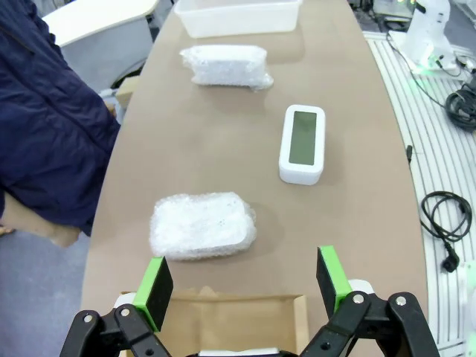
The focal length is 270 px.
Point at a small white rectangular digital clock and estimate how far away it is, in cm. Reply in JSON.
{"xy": [301, 154], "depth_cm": 42.2}
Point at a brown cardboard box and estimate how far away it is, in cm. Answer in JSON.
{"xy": [207, 320], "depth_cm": 37.0}
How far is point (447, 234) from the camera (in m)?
0.464
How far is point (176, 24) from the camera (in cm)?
72.2
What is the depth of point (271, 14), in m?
0.573
